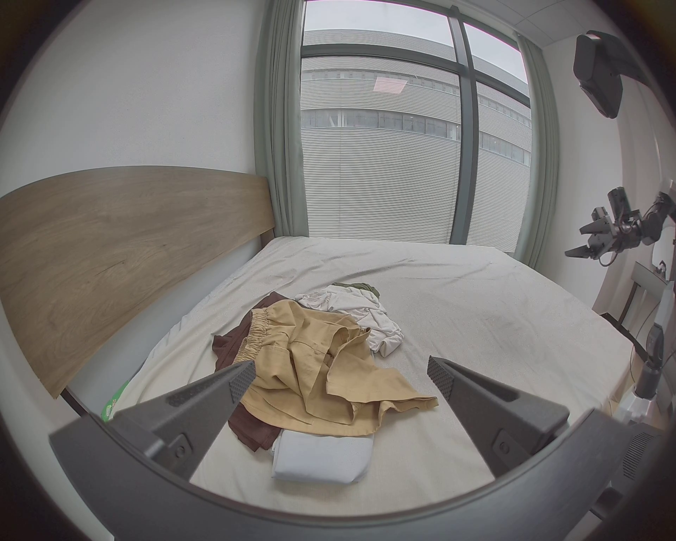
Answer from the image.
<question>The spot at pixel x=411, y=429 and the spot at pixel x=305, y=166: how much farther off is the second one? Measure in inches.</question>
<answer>42.2 inches</answer>
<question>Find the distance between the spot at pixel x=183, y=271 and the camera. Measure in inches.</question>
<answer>20.1 inches</answer>
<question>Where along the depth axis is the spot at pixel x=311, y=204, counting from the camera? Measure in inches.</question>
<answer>56.2 inches</answer>
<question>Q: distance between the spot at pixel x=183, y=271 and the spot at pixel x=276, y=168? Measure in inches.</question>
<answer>38.9 inches</answer>
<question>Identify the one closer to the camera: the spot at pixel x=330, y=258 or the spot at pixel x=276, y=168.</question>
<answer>The spot at pixel x=330, y=258</answer>
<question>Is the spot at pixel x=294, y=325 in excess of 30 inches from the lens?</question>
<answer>No</answer>
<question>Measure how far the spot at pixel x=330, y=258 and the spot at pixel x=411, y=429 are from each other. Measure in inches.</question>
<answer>32.0 inches</answer>
